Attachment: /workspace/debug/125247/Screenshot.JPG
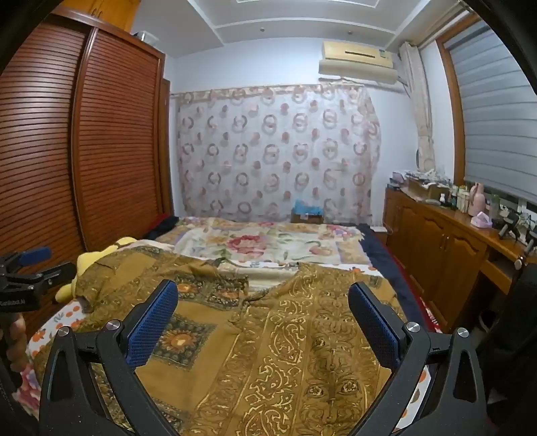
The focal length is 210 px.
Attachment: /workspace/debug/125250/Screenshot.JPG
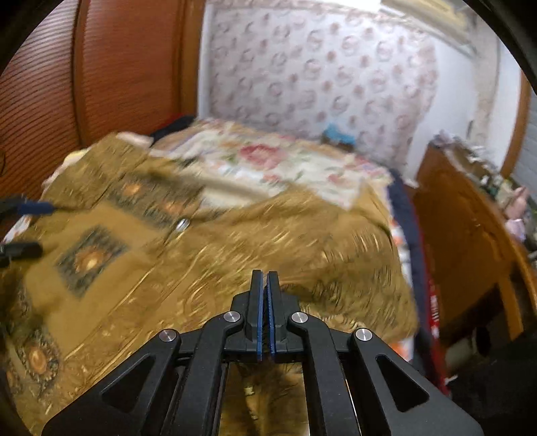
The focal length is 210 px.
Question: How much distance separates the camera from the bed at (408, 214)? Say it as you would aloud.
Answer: three feet

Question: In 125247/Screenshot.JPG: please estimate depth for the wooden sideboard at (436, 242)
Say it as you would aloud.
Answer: three feet

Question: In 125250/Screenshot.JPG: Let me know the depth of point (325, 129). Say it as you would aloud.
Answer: six feet

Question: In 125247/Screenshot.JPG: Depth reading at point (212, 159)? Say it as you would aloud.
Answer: seven feet

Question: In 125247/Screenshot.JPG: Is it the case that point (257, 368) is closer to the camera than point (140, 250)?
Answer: yes

